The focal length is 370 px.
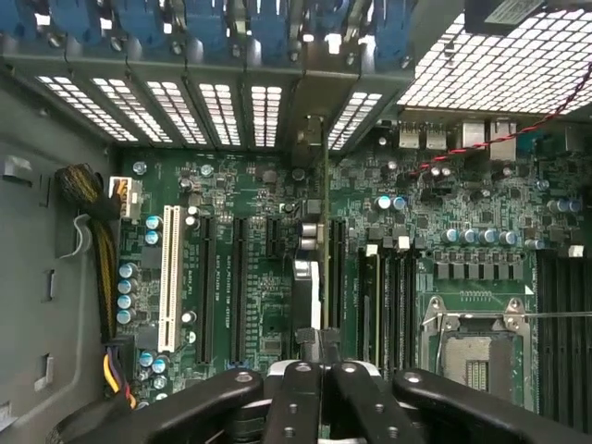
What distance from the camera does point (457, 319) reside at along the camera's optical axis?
0.24 m

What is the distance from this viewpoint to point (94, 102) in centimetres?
15.7

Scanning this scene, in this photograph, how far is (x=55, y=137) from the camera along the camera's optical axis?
16.5 cm

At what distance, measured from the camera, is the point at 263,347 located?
0.745 feet

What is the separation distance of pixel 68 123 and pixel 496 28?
184 mm

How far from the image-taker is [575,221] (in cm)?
25.1

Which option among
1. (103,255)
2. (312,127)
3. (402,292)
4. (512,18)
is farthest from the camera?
(402,292)

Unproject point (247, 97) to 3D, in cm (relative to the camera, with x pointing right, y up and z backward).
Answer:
(-2.0, 5.4, -15.2)

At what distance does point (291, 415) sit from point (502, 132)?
0.700 feet

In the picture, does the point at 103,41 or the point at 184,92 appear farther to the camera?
the point at 184,92

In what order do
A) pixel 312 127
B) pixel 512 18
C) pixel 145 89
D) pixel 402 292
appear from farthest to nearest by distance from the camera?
pixel 402 292
pixel 312 127
pixel 145 89
pixel 512 18

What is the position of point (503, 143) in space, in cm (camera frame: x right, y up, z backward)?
(12.7, 5.0, -21.9)

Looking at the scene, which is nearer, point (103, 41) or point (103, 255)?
point (103, 41)

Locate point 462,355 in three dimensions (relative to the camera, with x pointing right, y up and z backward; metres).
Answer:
(0.110, -0.084, -0.236)

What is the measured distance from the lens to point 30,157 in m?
0.15

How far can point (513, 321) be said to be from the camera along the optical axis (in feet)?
0.79

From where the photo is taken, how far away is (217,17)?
110 millimetres

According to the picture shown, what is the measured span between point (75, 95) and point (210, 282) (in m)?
0.12

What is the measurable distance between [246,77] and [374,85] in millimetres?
48

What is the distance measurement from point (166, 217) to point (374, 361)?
0.512ft

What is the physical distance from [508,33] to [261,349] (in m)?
0.20

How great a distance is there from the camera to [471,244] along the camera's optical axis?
24.3 cm

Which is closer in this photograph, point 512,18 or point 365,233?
point 512,18
